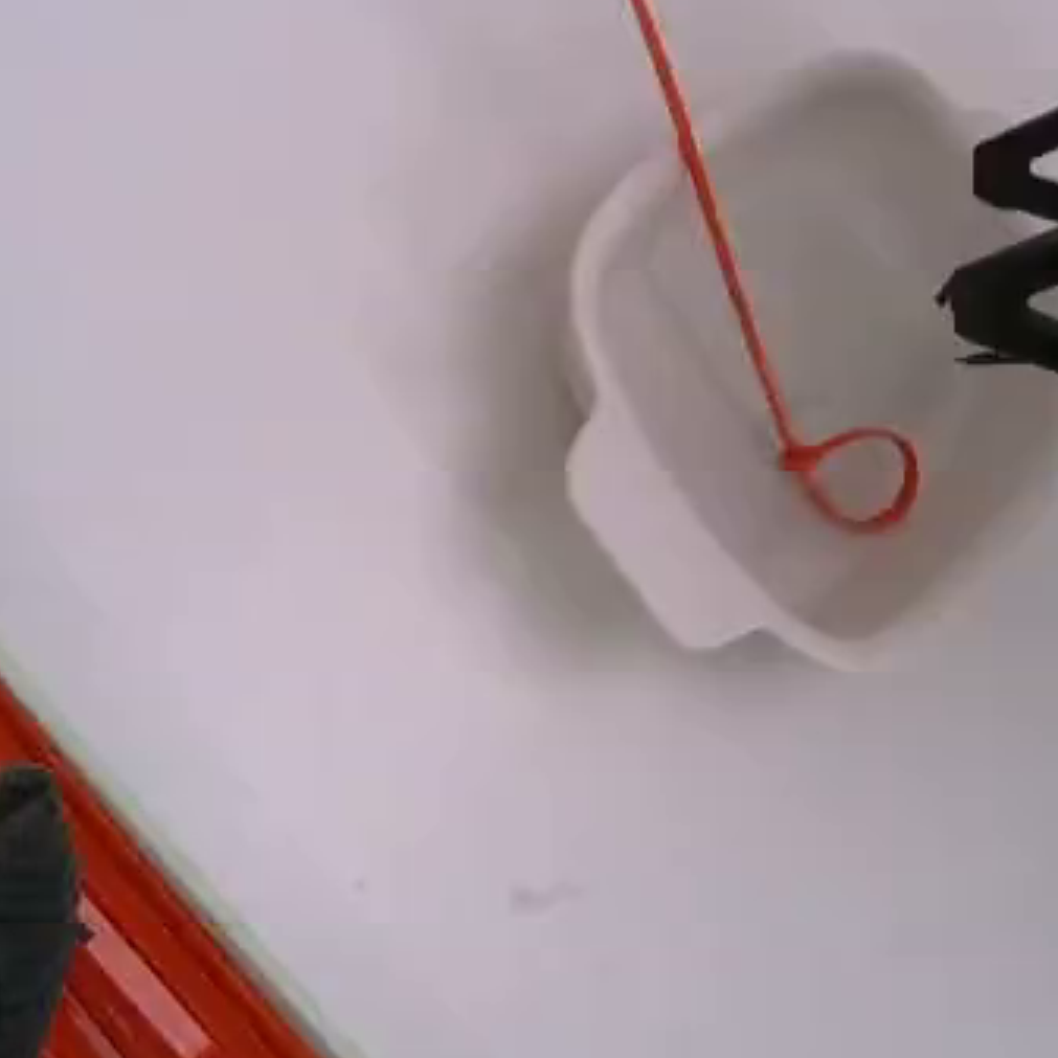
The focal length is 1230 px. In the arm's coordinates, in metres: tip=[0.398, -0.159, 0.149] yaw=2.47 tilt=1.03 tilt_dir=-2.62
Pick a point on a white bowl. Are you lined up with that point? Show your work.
White bowl: at (852, 211)
Going straight down, the gripper lands at: (186, 927)
Offset right in the picture ≈ 0.178 m
Offset up in the picture ≈ 0.226 m
Picture right, in the arm's axes = (cos(yaw), sin(yaw)) = (cos(2.47), sin(2.47)) = (-0.783, 0.622)
Picture up, in the arm's axes = (-sin(yaw), cos(yaw)) = (-0.622, -0.783)
Move = offset right × picture right + offset up × picture up = 0.178 × (-0.783, 0.622) + 0.226 × (-0.622, -0.783) = (-0.280, -0.066) m
New position = tip + move = (0.398, -0.159) + (-0.280, -0.066) = (0.118, -0.225) m
Length of the move = √((-0.280)² + (-0.066)²) = 0.288 m
Lined up (within 0.02 m)? 0.288 ≥ 0.02, so no
